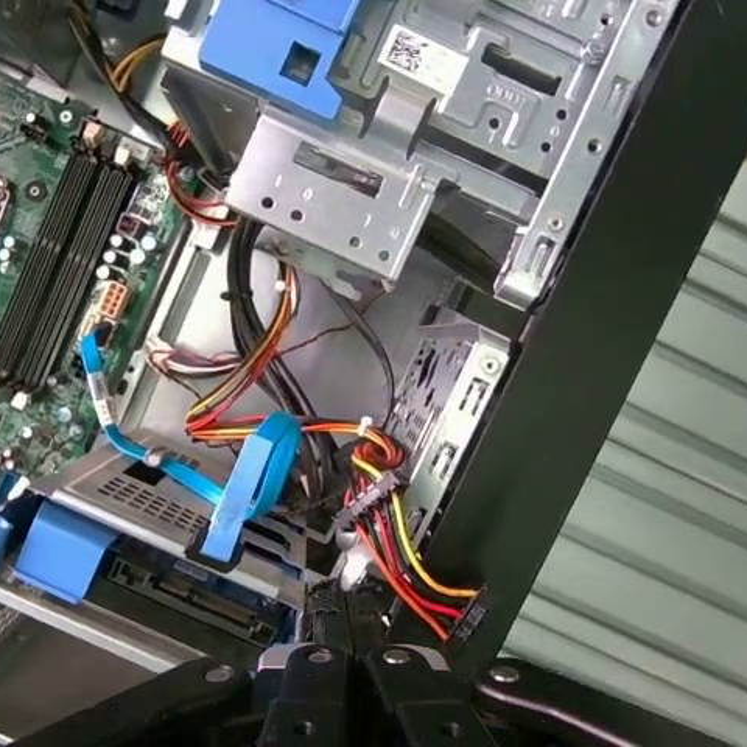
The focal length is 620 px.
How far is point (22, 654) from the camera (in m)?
0.285
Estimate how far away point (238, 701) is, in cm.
10.6
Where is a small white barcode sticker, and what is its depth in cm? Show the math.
Position in the image: (411, 55)
Edge pixels: (386, 42), (460, 78)
Span in pixels = √((460 − 386)² + (78 − 42)²) = 82 px
Real span ≈ 2.6 cm
Depth = focal length × real span / span in pixels = 620 × 2.6 / 82 = 19.7 cm
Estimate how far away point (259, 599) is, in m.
0.221
